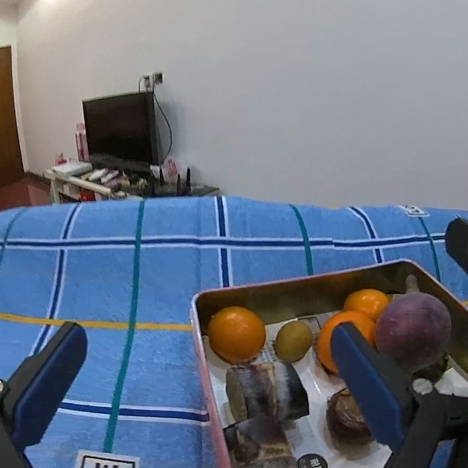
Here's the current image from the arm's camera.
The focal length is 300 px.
- If a card slides sideways across the lens and the beet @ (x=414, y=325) is still visible after the orange @ (x=235, y=329) is hidden, which side did the card come from, right or left?
- Left
- If the photo is flipped horizontally, on which side of the orange @ (x=235, y=329) would the beet appear: left or right?
- Left
- Suppose someone stood far beyond both objects, looking straight back toward the camera. Which would be nearer to them, the beet or the orange @ (x=235, y=329)?
- The orange
- If both were identical tools, which would look larger to this wrist camera, the orange @ (x=235, y=329) or the beet?
- The beet
